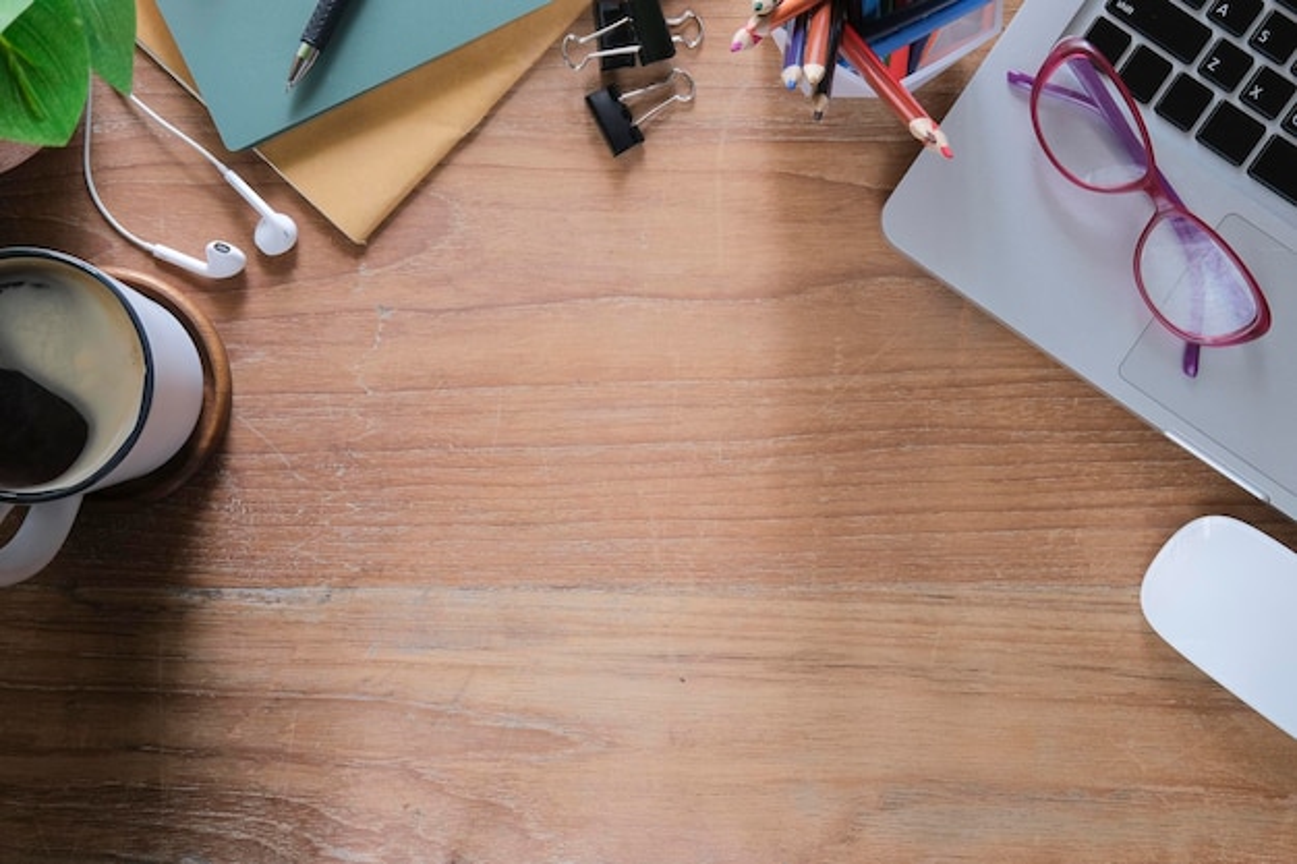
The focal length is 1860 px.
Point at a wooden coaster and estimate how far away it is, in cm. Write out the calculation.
Pixel: (212, 394)
Endpoints: (173, 492), (183, 293)
Apparent span = sqrt((183 - 173)**2 + (492 - 293)**2) = 199 px
Actual span ~ 8.3 cm
Distance = focal length * actual span / apparent span = 1860 * 8.3 / 199 = 77.6 cm
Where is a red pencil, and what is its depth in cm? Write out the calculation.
Pixel: (894, 92)
Endpoints: (842, 34), (952, 158)
Apparent span = sqrt((952 - 842)**2 + (158 - 34)**2) = 166 px
Actual span ~ 6.4 cm
Distance = focal length * actual span / apparent span = 1860 * 6.4 / 166 = 71.7 cm
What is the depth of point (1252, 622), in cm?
75.7
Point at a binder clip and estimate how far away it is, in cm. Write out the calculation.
Pixel: (622, 114)
Endpoints: (599, 127), (693, 79)
Apparent span = sqrt((693 - 599)**2 + (127 - 79)**2) = 106 px
Actual span ~ 4.4 cm
Distance = focal length * actual span / apparent span = 1860 * 4.4 / 106 = 77.2 cm
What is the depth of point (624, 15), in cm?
77.5
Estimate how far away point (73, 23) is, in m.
0.67
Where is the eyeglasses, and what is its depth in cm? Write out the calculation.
Pixel: (1130, 166)
Endpoints: (1047, 59), (1233, 344)
Apparent span = sqrt((1233 - 1047)**2 + (344 - 59)**2) = 340 px
Actual span ~ 14.0 cm
Distance = focal length * actual span / apparent span = 1860 * 14.0 / 340 = 76.6 cm
